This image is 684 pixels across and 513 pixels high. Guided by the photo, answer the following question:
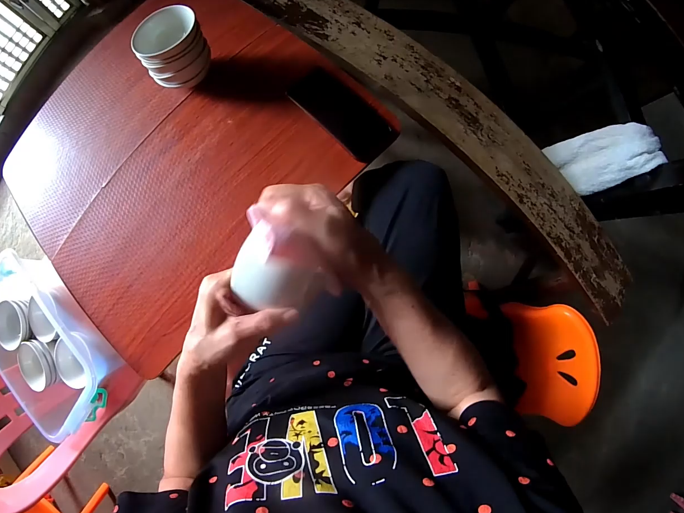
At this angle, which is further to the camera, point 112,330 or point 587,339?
point 587,339

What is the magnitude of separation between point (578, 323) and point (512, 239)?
564 mm

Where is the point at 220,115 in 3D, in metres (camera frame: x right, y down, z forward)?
(-0.185, -0.226, 0.488)

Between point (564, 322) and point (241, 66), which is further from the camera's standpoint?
point (564, 322)

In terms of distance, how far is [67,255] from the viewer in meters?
0.464

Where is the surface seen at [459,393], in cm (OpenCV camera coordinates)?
(13.1, 14.7, 34.1)

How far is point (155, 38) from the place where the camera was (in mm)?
377

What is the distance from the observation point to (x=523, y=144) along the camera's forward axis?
0.560 metres

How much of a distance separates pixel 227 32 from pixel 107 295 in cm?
49.9

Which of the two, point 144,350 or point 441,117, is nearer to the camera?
point 144,350

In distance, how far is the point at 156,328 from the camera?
0.469 metres

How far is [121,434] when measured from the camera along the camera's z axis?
0.960 metres

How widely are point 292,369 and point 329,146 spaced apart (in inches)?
13.02

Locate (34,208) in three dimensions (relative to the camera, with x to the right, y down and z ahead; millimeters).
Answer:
(-584, -109, 458)

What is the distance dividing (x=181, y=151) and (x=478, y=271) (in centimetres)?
98.3

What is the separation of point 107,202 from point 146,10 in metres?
0.411

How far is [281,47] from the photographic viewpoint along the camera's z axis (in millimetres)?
494

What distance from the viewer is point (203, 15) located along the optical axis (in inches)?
19.04

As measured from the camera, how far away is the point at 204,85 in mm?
487

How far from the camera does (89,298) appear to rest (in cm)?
46.6

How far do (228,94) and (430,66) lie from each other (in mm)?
359
